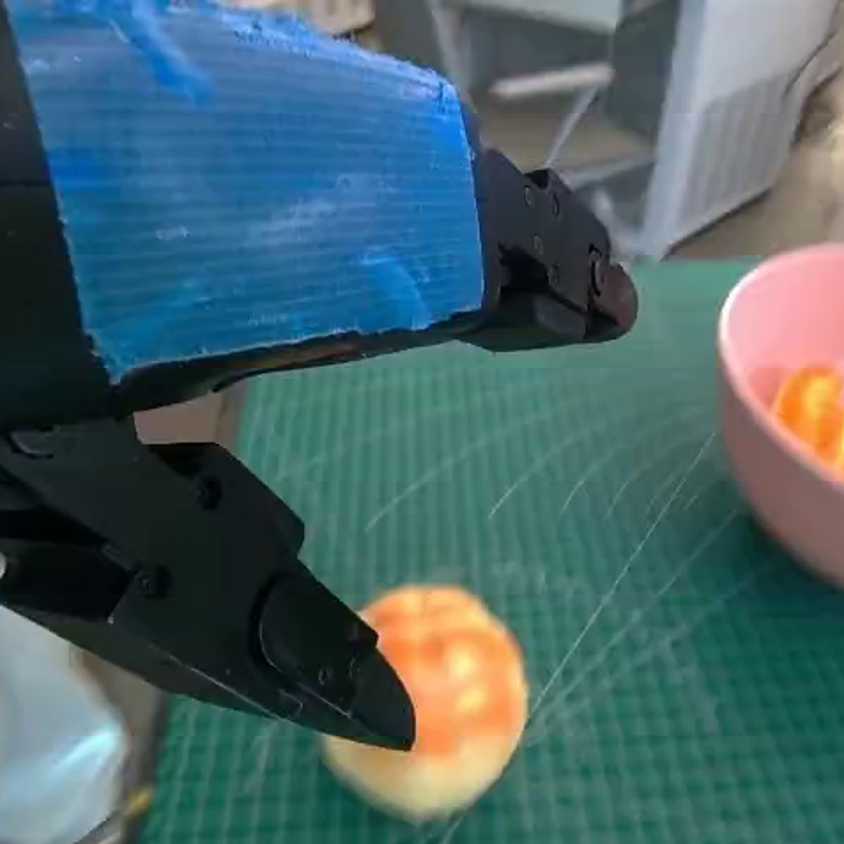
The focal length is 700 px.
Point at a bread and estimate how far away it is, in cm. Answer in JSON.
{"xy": [455, 655], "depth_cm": 23.7}
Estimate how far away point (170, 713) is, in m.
0.27
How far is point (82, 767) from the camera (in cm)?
25.2
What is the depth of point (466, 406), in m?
0.40
